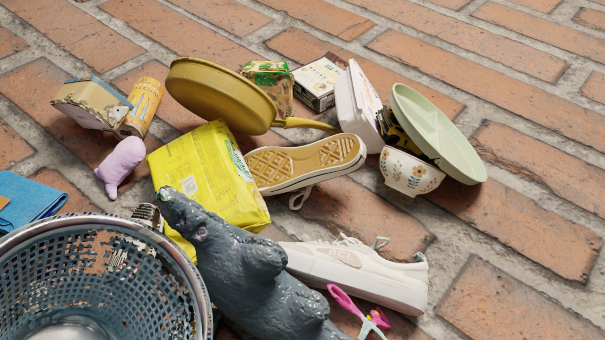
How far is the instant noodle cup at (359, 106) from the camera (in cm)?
82.0
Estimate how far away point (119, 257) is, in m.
0.572
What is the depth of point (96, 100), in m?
0.754
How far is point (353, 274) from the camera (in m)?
0.568
